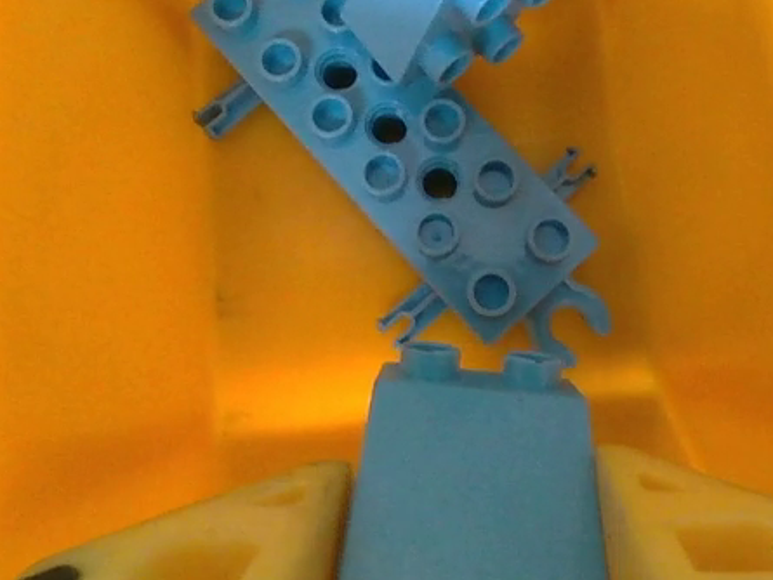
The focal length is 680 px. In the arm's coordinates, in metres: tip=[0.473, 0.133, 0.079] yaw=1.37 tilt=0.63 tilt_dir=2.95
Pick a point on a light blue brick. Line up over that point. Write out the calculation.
Light blue brick: at (422, 164)
Spot straight below the gripper: (465, 487)
Error right in the image ≈ -0.007 m
Error up in the image ≈ 0.058 m
Image right, in the arm's axes = (cos(yaw), sin(yaw)) = (cos(1.37), sin(1.37)) = (0.199, 0.980)
Image up, in the arm's axes = (-sin(yaw), cos(yaw)) = (-0.980, 0.199)
Move = error right * image right + error up * image up = -0.007 * (0.199, 0.980) + 0.058 * (-0.980, 0.199) = (-0.058, 0.005) m
Goal = tip + move = (0.473, 0.133) + (-0.058, 0.005) = (0.415, 0.138) m
Length of the move = sqrt((-0.058)^2 + 0.005^2) = 0.058 m
Lined up already (within 0.02 m)? 0.058 >= 0.02, so no
